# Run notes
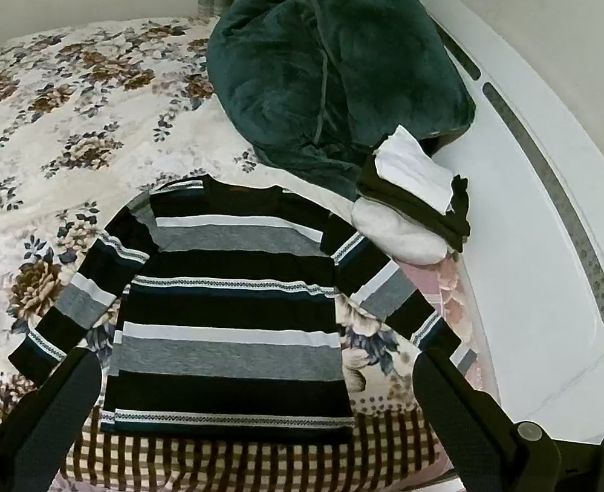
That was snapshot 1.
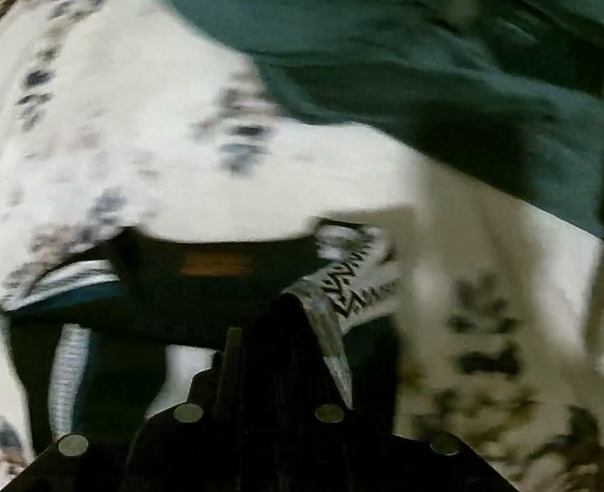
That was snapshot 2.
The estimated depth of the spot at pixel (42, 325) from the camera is twenty-eight centimetres.
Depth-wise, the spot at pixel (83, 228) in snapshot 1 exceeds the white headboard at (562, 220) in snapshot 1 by twelve centimetres.
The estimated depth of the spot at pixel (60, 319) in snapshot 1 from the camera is sixty-eight centimetres.
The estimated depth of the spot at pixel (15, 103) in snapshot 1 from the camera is one hundred four centimetres.
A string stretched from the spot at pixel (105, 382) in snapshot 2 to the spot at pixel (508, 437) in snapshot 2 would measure thirty-two centimetres.
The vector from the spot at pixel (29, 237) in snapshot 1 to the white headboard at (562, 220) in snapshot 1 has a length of one hundred twenty-nine centimetres.
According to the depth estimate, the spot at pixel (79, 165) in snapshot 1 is ninety-three centimetres from the camera.
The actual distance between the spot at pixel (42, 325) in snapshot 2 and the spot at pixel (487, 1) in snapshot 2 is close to forty-seven centimetres.
